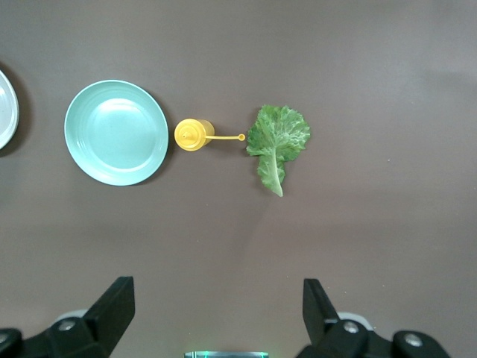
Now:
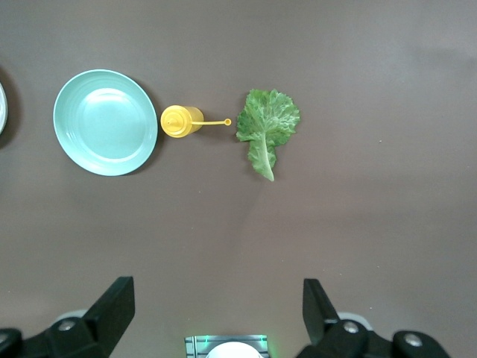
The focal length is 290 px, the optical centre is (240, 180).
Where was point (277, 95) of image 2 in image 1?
[288, 111]
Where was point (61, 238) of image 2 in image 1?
[64, 246]
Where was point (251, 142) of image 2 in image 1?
[261, 156]
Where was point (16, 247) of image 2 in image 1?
[17, 254]
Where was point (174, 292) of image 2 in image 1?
[176, 305]
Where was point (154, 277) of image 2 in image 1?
[157, 289]
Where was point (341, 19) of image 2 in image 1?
[354, 39]
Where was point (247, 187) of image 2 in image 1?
[255, 201]
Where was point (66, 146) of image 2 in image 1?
[75, 154]
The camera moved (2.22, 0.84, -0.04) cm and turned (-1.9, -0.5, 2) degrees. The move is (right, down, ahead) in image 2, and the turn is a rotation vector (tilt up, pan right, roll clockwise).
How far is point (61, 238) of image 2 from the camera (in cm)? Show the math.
Match in image 1: (64, 246)
Lens distortion: small
Without the rotation = (64, 246) rotated by (1.9, 0.5, -2) degrees = (71, 242)
Parallax in x = 71 - 61 = 10 px
Pixels from centre = 71 - 240 = -169 px
Depth = (focal length * move right - pixels from centre * move ahead) / parallax = (290 * 2.22 - (-169) * (-0.04)) / 10 = (643.8 - 6.76) / 10 = 637.04 / 10 = 63.7 cm
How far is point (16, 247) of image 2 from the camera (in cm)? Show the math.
Match in image 1: (17, 254)
Lens distortion: small
Without the rotation = (17, 254) rotated by (1.9, 0.5, -2) degrees = (25, 251)
Parallax in x = 25 - 16 = 9 px, too small to triangulate
Estimated depth ≈ 63.4 cm
